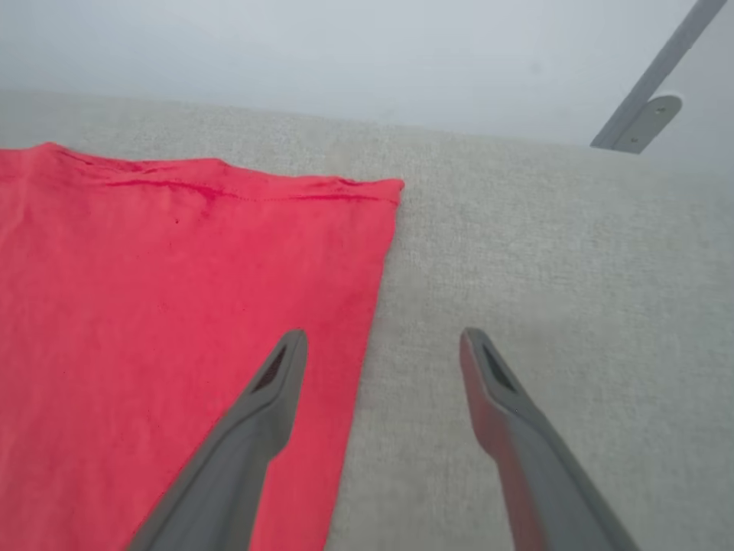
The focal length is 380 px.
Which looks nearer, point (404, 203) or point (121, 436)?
point (121, 436)

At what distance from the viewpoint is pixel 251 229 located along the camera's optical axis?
241 millimetres

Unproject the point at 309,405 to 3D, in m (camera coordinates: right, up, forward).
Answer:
(-0.029, -0.066, 0.187)

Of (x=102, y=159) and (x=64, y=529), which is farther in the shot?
(x=102, y=159)

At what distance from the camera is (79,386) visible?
193 millimetres

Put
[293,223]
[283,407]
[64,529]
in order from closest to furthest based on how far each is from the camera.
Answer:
[283,407] → [64,529] → [293,223]

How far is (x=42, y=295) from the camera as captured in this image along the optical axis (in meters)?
0.219

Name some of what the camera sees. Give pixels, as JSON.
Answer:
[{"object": "grey metal bracket", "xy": [650, 107]}]

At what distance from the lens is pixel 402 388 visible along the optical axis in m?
0.193

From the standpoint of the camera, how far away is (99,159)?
267 millimetres

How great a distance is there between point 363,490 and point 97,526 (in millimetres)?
126

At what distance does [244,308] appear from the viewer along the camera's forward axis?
0.217 metres

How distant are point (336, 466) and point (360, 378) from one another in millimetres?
44

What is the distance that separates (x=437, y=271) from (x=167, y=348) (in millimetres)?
157

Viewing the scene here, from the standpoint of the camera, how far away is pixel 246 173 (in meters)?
0.257

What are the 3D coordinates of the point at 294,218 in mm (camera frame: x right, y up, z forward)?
(-45, 36, 242)

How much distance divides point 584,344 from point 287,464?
168 mm

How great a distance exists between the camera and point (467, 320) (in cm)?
20.7
